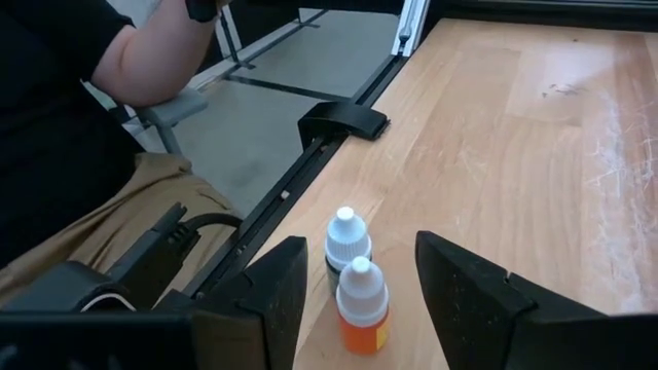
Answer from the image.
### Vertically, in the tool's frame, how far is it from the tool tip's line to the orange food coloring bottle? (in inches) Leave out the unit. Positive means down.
0.5

